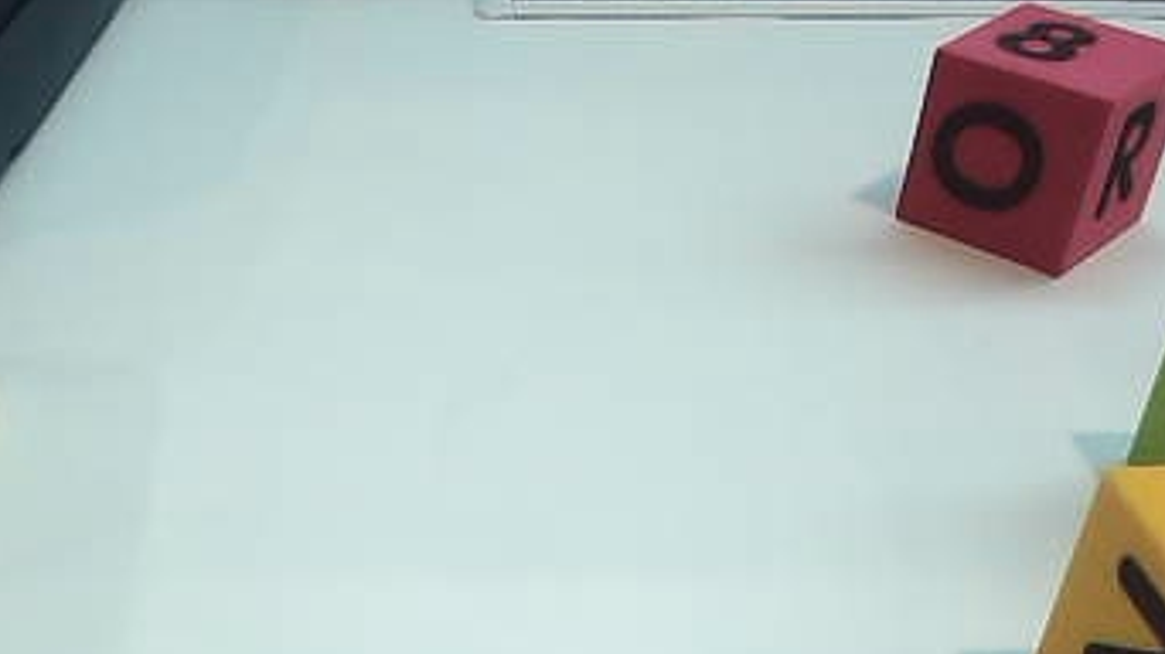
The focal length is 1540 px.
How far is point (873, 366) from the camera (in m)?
0.386
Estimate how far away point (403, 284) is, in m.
0.418
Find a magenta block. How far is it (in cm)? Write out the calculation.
Position in the image: (1050, 103)
Opposite edges: (999, 254), (1078, 18)
Size in the image = sqrt((1078 - 999)^2 + (254 - 18)^2) = 249 px
True size: about 6.8 cm
Depth = focal length * true size / size in the image = 1540 * 6.8 / 249 = 42.1 cm
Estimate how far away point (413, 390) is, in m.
0.376
